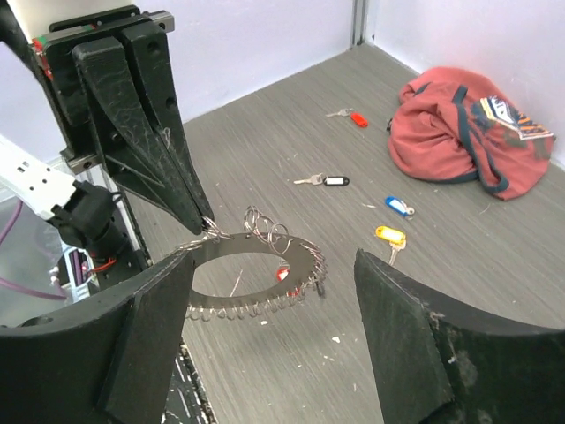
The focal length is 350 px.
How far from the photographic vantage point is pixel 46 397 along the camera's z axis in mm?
60

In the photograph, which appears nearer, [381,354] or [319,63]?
[381,354]

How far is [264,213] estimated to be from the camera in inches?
24.70

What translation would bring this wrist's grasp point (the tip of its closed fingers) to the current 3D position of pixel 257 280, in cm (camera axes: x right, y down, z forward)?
(-3.0, 8.5, 40.3)

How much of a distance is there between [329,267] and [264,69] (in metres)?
0.58

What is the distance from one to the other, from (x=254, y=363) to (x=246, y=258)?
167mm

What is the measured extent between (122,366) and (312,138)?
68.0 centimetres

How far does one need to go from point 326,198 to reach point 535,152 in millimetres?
373

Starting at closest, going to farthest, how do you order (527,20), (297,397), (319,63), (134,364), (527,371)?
(527,371)
(134,364)
(297,397)
(527,20)
(319,63)

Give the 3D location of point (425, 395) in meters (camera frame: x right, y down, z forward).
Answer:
(0.034, 0.042, 0.080)

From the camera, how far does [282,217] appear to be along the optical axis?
0.62m

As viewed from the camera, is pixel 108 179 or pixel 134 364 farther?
pixel 108 179

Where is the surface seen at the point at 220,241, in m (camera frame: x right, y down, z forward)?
(-0.039, 0.018, 0.238)

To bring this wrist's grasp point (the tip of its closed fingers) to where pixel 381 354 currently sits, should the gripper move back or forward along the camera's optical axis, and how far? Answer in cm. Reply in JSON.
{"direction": "back", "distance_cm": 3.7}

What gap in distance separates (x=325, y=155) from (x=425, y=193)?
0.20 metres

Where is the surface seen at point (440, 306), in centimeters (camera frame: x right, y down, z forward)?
(4.0, 2.2, 8.5)

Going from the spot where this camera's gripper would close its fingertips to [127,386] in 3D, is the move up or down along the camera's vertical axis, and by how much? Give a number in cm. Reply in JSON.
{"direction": "down", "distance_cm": 2.5}

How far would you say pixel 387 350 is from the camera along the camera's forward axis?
4.19 inches

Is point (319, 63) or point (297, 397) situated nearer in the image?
point (297, 397)

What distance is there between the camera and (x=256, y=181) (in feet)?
2.21

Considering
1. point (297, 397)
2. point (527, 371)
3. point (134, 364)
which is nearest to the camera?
point (527, 371)

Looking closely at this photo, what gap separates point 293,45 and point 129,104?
79.3 centimetres

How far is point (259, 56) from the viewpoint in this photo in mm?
855

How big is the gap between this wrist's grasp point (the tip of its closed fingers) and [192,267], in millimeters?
36

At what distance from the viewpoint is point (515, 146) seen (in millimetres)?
600

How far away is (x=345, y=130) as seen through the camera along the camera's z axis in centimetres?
72.7

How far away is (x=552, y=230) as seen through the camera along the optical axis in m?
0.54
